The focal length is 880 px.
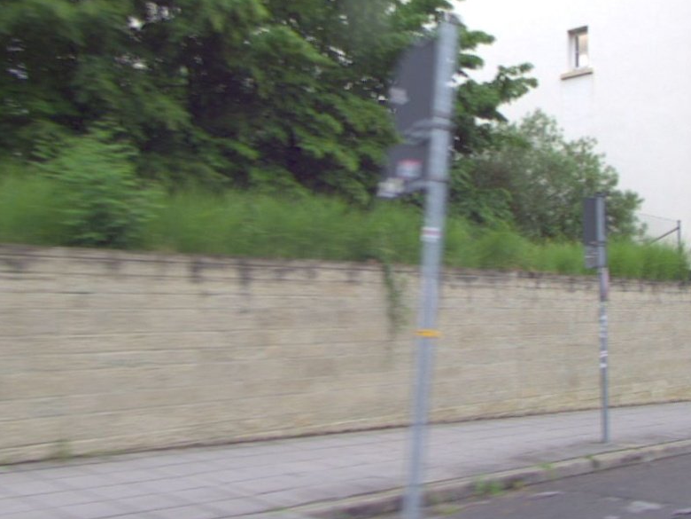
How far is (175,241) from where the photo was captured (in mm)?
10432

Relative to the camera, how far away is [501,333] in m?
14.3

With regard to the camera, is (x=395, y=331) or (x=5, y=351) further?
(x=395, y=331)

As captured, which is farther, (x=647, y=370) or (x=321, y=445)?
(x=647, y=370)

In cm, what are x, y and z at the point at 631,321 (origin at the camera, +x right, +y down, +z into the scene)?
(563, 119, 1747)

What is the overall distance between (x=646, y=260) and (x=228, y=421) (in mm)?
11865

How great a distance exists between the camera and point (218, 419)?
395 inches

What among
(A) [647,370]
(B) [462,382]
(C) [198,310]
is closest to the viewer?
(C) [198,310]

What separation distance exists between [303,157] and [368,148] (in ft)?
4.09

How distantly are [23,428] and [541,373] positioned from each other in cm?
931

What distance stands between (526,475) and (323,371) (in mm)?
3158

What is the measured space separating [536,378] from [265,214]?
6.08 metres

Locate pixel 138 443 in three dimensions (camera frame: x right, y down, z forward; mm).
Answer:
(-2222, 1892, 9269)

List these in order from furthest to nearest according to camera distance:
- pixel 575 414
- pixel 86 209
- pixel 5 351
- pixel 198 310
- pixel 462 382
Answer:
pixel 575 414 → pixel 462 382 → pixel 198 310 → pixel 86 209 → pixel 5 351

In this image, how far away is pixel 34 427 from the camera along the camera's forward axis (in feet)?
27.6

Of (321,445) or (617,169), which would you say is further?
(617,169)

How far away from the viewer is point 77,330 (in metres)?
8.89

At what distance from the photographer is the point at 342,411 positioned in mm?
11496

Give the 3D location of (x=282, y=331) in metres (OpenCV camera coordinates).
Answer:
(-0.80, 0.86, 10.86)

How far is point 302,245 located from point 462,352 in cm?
324

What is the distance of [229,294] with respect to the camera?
10320 millimetres

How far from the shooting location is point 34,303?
858cm

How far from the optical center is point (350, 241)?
1251 centimetres
